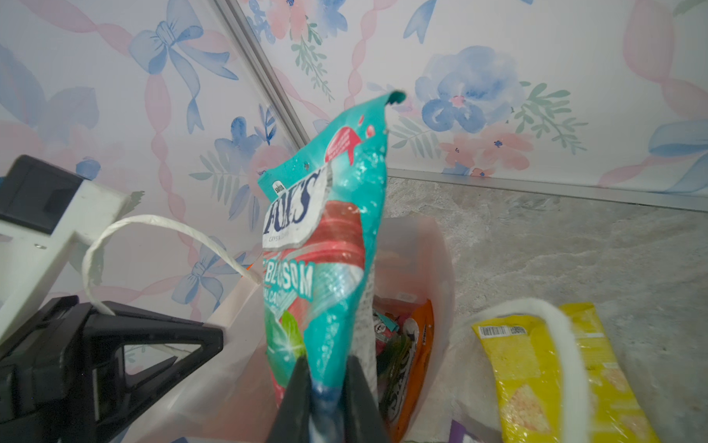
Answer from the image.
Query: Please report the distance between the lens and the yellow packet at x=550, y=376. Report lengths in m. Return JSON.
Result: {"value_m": 0.301}
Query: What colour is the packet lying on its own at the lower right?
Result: The packet at the lower right is yellow.
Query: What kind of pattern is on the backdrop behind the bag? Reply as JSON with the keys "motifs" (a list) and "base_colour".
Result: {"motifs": ["flowers", "bows", "ribbons", "leaves"], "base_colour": "white"}
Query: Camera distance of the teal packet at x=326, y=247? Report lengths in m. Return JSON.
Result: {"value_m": 0.078}
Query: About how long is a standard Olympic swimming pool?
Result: 50 metres
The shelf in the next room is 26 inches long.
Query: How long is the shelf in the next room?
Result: 26 inches
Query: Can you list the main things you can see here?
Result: Snack packets, a white bag with handles, a black gripper, a floral backdrop
